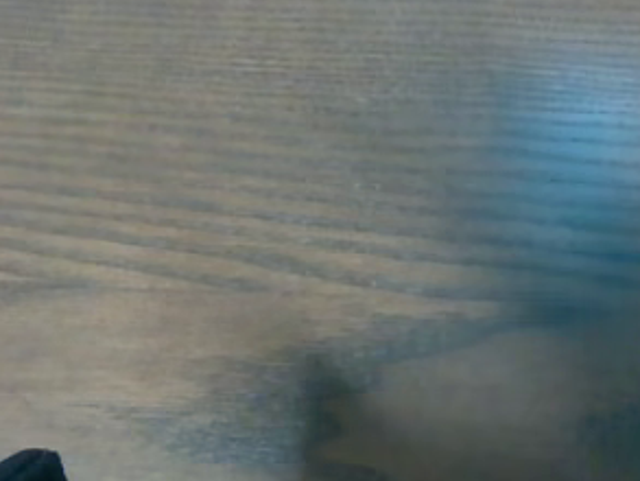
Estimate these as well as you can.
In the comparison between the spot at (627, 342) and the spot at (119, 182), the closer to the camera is the spot at (627, 342).
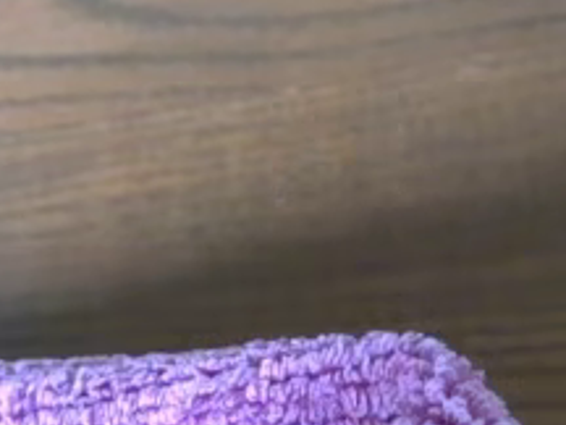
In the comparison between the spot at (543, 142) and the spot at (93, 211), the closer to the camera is the spot at (543, 142).
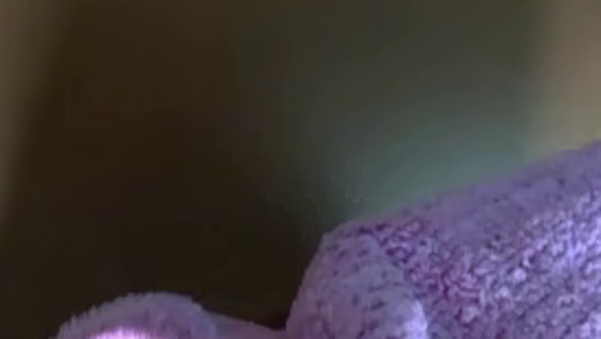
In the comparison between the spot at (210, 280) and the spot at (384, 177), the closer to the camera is the spot at (210, 280).
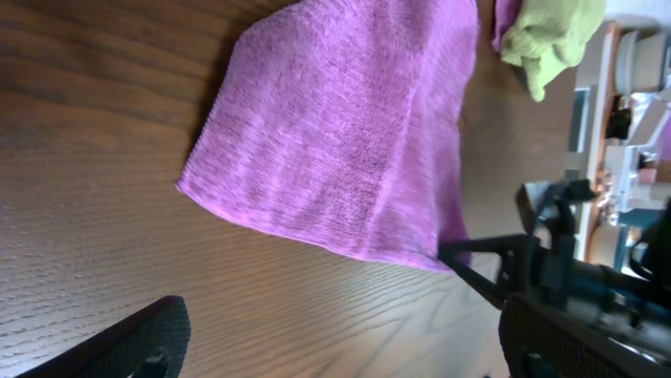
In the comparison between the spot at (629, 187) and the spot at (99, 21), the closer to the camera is the spot at (99, 21).
